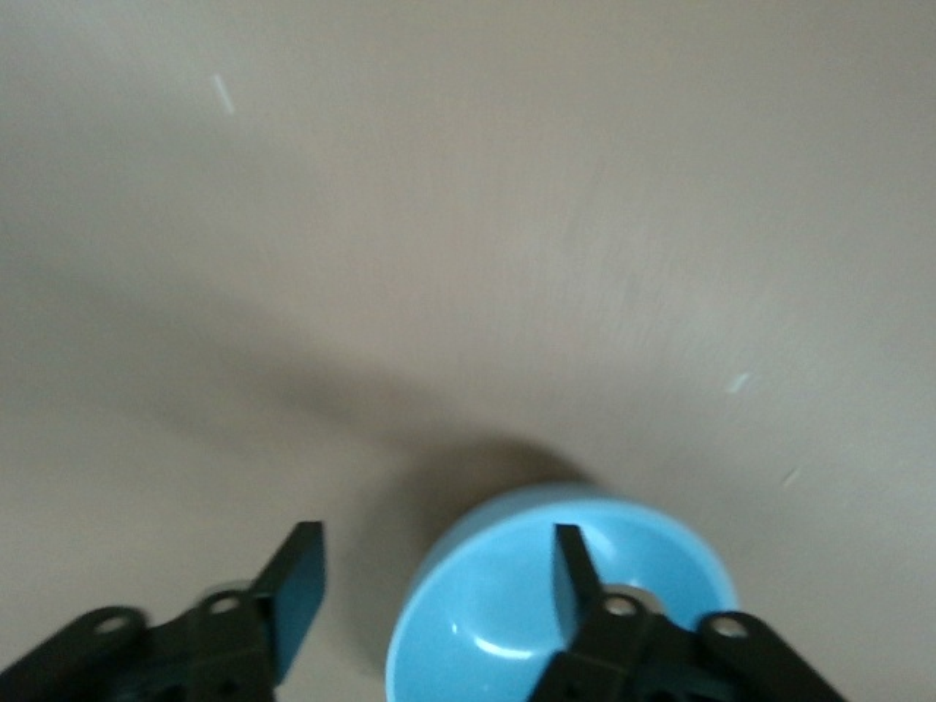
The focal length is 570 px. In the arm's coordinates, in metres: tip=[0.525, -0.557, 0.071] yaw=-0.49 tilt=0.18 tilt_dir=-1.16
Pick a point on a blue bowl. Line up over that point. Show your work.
Blue bowl: at (476, 635)
Going straight down, the gripper lands at: (422, 472)
Gap right in the picture: about 0.019 m
Gap up in the picture: about -0.072 m
Picture right, in the arm's axes = (cos(yaw), sin(yaw)) = (cos(-0.49), sin(-0.49)) = (0.882, -0.471)
Picture up, in the arm's axes = (-sin(yaw), cos(yaw)) = (0.471, 0.882)
Move = gap right * picture right + gap up * picture up = 0.019 * (0.882, -0.471) + (-0.072) * (0.471, 0.882) = (-0.017, -0.072) m
Target = tip + move = (0.525, -0.557) + (-0.017, -0.072) = (0.508, -0.629) m
Distance to move = sqrt((-0.017)^2 + (-0.072)^2) = 0.074 m
Lined up before moving (within 0.02 m)? 0.074 >= 0.02, so no
